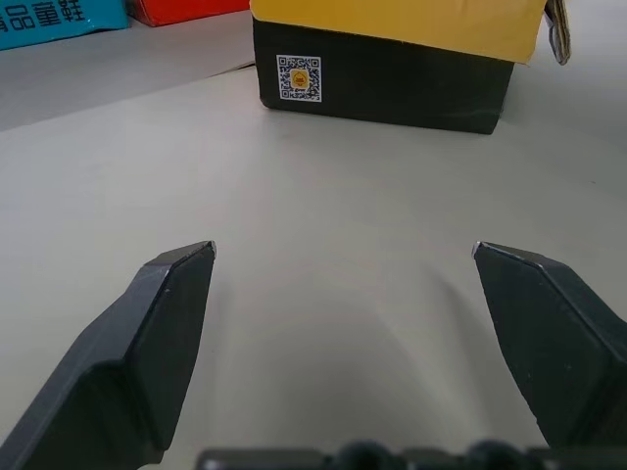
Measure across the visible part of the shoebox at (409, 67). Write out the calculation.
Real size: about 13.0 cm
Endpoints: (257, 67), (513, 67)
Size in the image = 513 - 257 = 256 px
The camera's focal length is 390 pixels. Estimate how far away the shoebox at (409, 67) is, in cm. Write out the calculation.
Distance = focal length * real size / size in the image = 390 * 13.0 / 256 = 19.8 cm
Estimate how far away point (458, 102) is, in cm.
19.8
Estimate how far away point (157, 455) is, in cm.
7.0
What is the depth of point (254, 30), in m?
0.198
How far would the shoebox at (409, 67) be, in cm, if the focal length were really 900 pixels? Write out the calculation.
Distance = focal length * real size / size in the image = 900 * 13.0 / 256 = 45.7 cm
